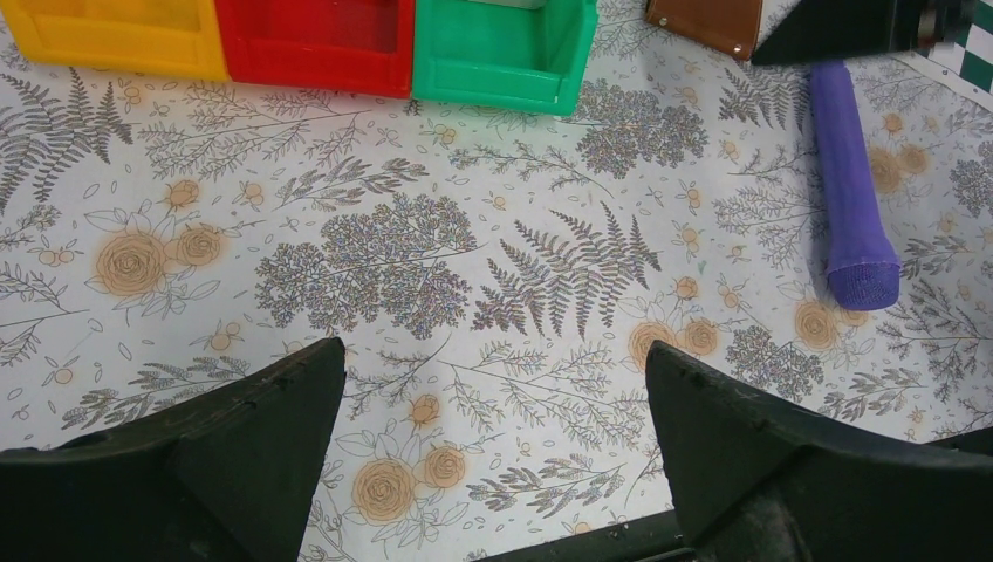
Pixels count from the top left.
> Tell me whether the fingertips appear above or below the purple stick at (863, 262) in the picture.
In the picture, the fingertips are below the purple stick at (863, 262).
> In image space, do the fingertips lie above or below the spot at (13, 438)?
The fingertips appear above the spot at (13, 438) in the shot.
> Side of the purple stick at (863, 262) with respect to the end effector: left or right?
Right.
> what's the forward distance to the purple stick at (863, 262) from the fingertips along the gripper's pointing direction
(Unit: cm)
Around 17.6 cm forward.
